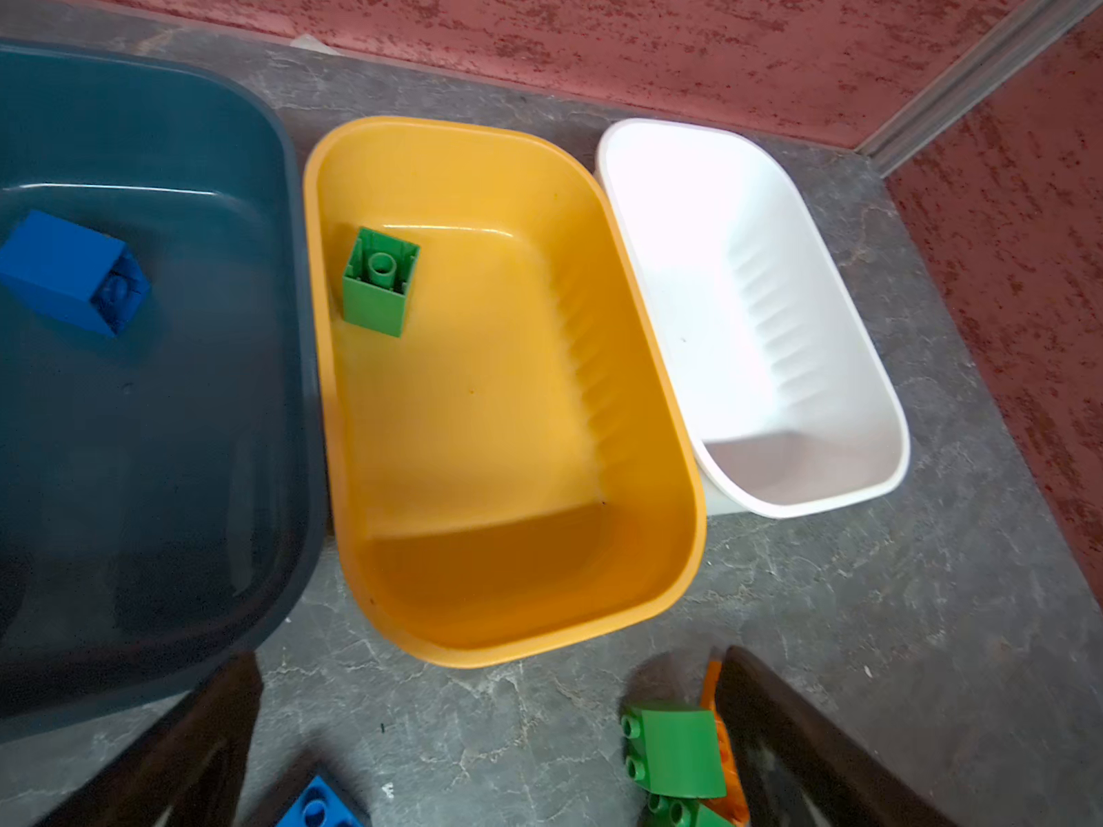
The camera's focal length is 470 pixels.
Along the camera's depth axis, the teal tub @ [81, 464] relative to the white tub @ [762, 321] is closer.
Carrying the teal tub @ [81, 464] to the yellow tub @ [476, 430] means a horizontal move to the right in the frame.
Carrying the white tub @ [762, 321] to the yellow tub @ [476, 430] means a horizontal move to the left in the frame.
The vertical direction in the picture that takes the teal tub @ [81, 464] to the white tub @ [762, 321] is up.
